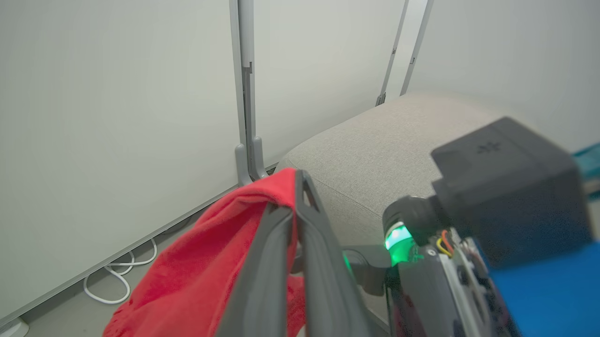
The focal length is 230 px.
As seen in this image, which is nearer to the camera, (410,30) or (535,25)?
(535,25)

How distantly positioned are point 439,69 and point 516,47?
1.081 ft

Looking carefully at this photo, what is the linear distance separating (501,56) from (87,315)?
5.753 ft

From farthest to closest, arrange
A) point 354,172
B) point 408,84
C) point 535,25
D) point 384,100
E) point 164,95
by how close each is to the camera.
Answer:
point 384,100 > point 408,84 > point 535,25 > point 164,95 > point 354,172

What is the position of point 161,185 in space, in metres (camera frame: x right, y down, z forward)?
(-0.379, 0.066, 0.620)

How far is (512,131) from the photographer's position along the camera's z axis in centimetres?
6.1

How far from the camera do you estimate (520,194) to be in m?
0.053

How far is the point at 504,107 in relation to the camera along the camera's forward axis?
0.977 meters

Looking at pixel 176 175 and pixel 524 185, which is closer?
pixel 524 185

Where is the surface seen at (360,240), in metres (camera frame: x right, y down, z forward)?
(0.114, 0.150, 0.432)

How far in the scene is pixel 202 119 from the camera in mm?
638

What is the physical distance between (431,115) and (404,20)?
0.823m

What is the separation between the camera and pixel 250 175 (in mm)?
907

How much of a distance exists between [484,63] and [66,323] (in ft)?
5.827

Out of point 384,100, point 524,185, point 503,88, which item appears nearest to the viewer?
point 524,185

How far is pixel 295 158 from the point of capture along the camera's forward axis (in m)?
0.563

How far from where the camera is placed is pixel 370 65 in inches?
47.81

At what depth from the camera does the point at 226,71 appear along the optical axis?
2.088 ft

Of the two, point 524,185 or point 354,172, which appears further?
point 354,172

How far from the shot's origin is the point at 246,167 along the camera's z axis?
0.846m

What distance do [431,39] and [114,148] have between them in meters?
1.460

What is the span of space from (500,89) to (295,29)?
1022 mm

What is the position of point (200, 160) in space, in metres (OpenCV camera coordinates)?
(-0.299, -0.004, 0.686)
